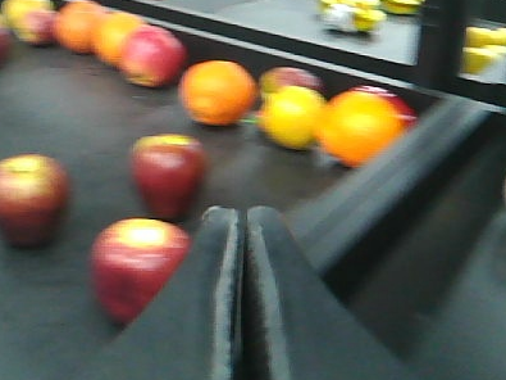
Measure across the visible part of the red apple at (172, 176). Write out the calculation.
True span ≈ 6.9 cm
Edges: (132, 176), (203, 176)
Span in pixels = 203 - 132 = 71 px
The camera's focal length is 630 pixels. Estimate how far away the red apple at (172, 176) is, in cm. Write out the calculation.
Distance = focal length · true span / span in pixels = 630 · 6.9 / 71 = 61.2 cm
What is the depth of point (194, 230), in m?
0.634
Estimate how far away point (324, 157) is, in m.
0.816
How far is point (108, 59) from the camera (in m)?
1.075
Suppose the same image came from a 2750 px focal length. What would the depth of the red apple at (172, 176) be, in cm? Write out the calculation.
Distance = focal length · true span / span in pixels = 2750 · 6.9 / 71 = 267.3 cm
